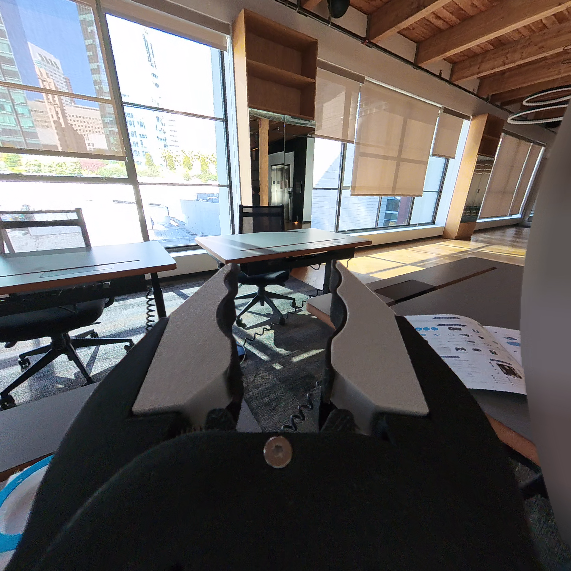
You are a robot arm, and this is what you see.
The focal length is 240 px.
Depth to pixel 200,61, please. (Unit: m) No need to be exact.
2.8
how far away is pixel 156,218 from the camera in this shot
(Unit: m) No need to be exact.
3.1
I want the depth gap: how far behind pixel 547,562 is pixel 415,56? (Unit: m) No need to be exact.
3.3
